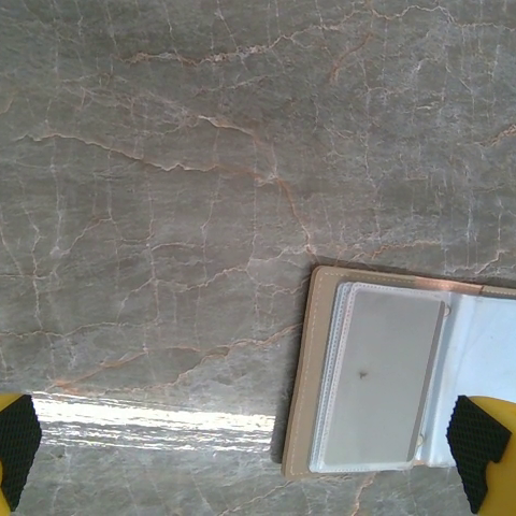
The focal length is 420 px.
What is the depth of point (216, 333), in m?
0.189
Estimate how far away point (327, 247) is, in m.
0.200
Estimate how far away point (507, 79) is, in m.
0.218
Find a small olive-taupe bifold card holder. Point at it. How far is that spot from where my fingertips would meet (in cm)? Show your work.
Where the fingertips would meet: at (243, 415), depth ≈ 9.4 cm
Small olive-taupe bifold card holder: at (397, 344), depth ≈ 20.7 cm
Forward = object depth - fingertip depth = 20.7 - 9.4 = 11.3 cm
Right of the fingertips ≈ 7.7 cm
Down from the fingertips ≈ 0.7 cm
Straight-line distance = sqrt(forward^2 + right^2 + down^2) = sqrt(11.3^2 + 7.7^2 + 0.7^2) = 13.7 cm
